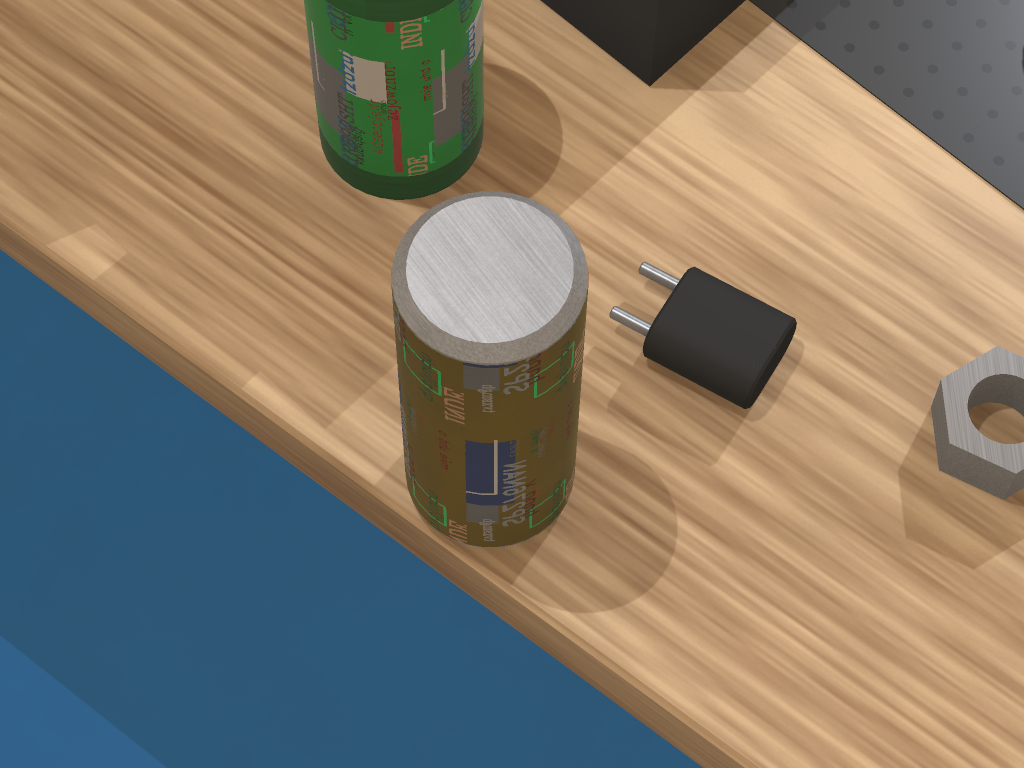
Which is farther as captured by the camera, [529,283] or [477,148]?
[477,148]

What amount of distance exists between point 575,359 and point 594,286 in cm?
13.2

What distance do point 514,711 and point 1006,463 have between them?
2.440 ft

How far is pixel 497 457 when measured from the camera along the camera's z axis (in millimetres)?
711

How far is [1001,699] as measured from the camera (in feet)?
2.47

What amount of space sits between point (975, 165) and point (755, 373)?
120mm

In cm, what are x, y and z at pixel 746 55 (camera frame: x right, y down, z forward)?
(8.1, -11.3, 85.8)

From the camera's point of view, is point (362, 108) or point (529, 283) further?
point (362, 108)

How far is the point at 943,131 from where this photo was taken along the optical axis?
0.84 metres

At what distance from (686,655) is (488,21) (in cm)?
24.1

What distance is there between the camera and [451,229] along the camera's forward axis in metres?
0.67

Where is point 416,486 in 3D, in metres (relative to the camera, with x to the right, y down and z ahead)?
(-0.029, 0.031, 0.759)

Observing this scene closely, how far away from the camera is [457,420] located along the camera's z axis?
0.69 metres

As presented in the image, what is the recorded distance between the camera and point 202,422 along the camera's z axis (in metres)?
1.56

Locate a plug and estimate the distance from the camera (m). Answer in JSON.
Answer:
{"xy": [713, 334], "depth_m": 0.786}

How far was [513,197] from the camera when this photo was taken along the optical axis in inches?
26.67

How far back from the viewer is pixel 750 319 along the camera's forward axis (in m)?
0.79

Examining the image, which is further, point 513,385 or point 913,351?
point 913,351
